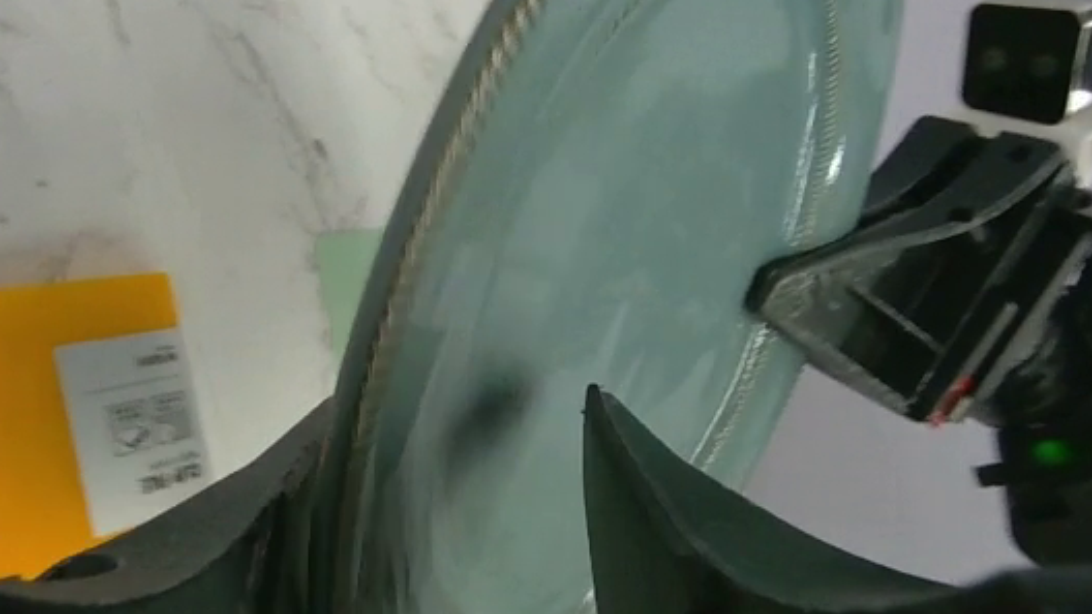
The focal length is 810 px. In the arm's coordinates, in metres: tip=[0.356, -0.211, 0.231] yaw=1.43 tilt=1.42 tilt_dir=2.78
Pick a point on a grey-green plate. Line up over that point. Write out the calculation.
Grey-green plate: pixel (656, 123)
Spot straight below the gripper: (468, 412)
Gap right in the picture ≈ 0.011 m
Gap up in the picture ≈ 0.056 m
Picture right, in the arm's axes = (cos(yaw), sin(yaw)) = (cos(1.43), sin(1.43)) = (0.140, 0.990)
Picture up, in the arm's axes = (-sin(yaw), cos(yaw)) = (-0.990, 0.140)
Move = gap right × picture right + gap up × picture up = 0.011 × (0.140, 0.990) + 0.056 × (-0.990, 0.140) = (-0.054, 0.019) m
New position = tip + move = (0.356, -0.211) + (-0.054, 0.019) = (0.302, -0.192) m
Distance to move = √((-0.054)² + 0.019²) = 0.057 m
Already lined up (within 0.02 m)? 0.057 ≥ 0.02, so no
